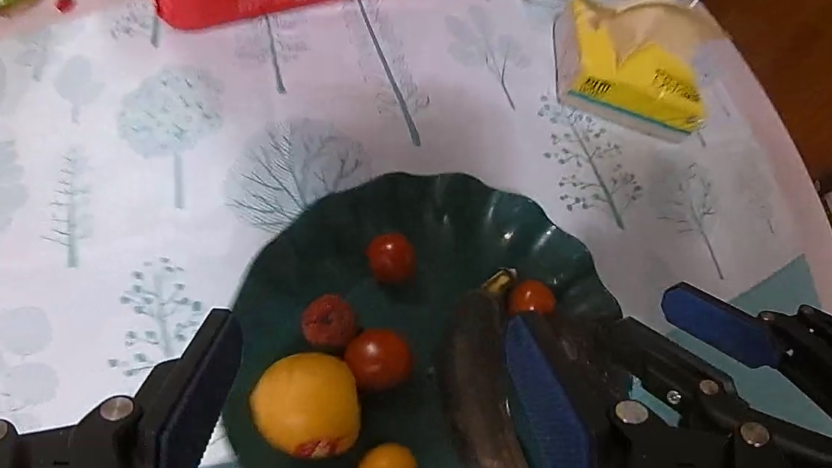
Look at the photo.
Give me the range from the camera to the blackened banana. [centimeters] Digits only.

21.3

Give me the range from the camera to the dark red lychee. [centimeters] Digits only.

23.7

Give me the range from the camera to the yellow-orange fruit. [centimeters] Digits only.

19.5

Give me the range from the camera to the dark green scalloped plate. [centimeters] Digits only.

27.9

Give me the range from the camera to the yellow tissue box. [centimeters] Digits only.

32.0

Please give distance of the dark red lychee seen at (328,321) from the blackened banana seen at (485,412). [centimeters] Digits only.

9.5

